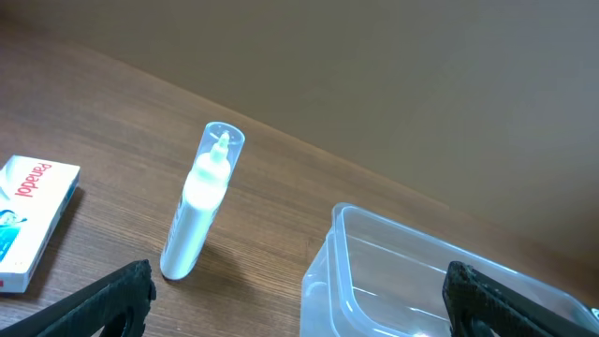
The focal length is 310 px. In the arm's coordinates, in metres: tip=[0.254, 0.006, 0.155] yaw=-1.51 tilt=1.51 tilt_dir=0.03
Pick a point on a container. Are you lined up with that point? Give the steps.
Container: at (375, 275)
Spot straight below the gripper: below the picture
Gap right in the picture ≈ 0.145 m
Gap up in the picture ≈ 0.150 m
Picture right, in the arm's axes = (cos(yaw), sin(yaw)) = (cos(-1.51), sin(-1.51)) = (0.061, -0.998)
Picture up, in the arm's axes = (-sin(yaw), cos(yaw)) = (0.998, 0.061)
Move = gap right × picture right + gap up × picture up = 0.145 × (0.061, -0.998) + 0.150 × (0.998, 0.061) = (0.159, -0.136) m
Target = tip + move = (0.254, 0.006) + (0.159, -0.136) = (0.413, -0.130) m
Length of the move = √(0.159² + (-0.136)²) = 0.209 m
Lined up (within 0.02 m)? 0.209 ≥ 0.02, so no
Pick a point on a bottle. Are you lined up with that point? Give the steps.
Bottle: at (223, 139)
Spot straight below the gripper: below the picture
Gap right in the picture ≈ -0.044 m
Gap up in the picture ≈ 0.137 m
Picture right, in the arm's axes = (cos(yaw), sin(yaw)) = (cos(-1.51), sin(-1.51)) = (0.061, -0.998)
Picture up, in the arm's axes = (-sin(yaw), cos(yaw)) = (0.998, 0.061)
Move = gap right × picture right + gap up × picture up = -0.044 × (0.061, -0.998) + 0.137 × (0.998, 0.061) = (0.134, 0.052) m
Target = tip + move = (0.254, 0.006) + (0.134, 0.052) = (0.388, 0.058) m
Length of the move = √(0.134² + 0.052²) = 0.144 m
Lined up (within 0.02 m)? 0.144 ≥ 0.02, so no
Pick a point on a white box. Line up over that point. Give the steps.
White box: at (38, 182)
Spot straight below the gripper: below the picture
Gap right in the picture ≈ -0.171 m
Gap up in the picture ≈ 0.143 m
Picture right, in the arm's axes = (cos(yaw), sin(yaw)) = (cos(-1.51), sin(-1.51)) = (0.061, -0.998)
Picture up, in the arm's axes = (-sin(yaw), cos(yaw)) = (0.998, 0.061)
Move = gap right × picture right + gap up × picture up = -0.171 × (0.061, -0.998) + 0.143 × (0.998, 0.061) = (0.132, 0.179) m
Target = tip + move = (0.254, 0.006) + (0.132, 0.179) = (0.386, 0.185) m
Length of the move = √(0.132² + 0.179²) = 0.222 m
Lined up already (within 0.02 m)? 0.222 ≥ 0.02, so no
